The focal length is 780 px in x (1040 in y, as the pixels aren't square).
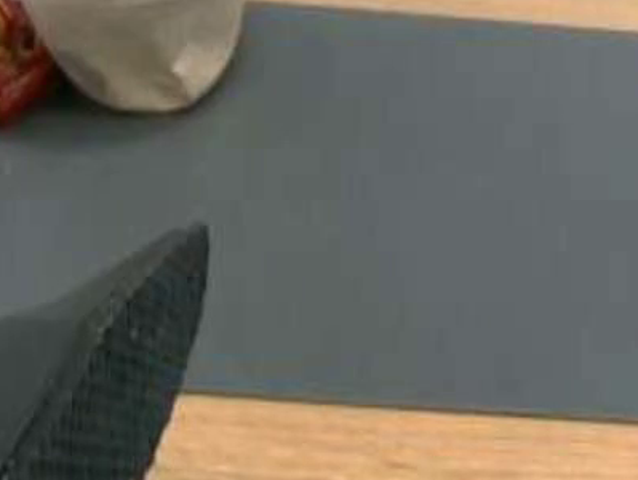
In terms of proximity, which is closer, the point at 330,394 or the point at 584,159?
the point at 330,394

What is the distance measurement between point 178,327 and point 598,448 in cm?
17.4

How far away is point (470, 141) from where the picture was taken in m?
0.43

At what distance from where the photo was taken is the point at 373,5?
641 millimetres

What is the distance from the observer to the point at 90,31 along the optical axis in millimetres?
405

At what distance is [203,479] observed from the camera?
9.54 inches

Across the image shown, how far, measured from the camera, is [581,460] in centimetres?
23.9

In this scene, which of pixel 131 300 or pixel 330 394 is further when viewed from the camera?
pixel 330 394

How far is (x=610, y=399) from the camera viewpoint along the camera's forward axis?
259mm

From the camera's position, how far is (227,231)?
1.162 feet

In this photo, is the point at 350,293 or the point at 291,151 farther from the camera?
the point at 291,151

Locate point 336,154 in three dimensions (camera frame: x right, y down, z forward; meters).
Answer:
(0.011, -0.034, 0.416)

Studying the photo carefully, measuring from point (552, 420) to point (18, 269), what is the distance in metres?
0.21

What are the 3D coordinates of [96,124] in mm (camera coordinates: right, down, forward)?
(-115, -47, 444)

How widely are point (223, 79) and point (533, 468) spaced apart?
0.32m

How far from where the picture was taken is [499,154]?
41.1 centimetres

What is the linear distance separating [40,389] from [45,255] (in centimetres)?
26.8
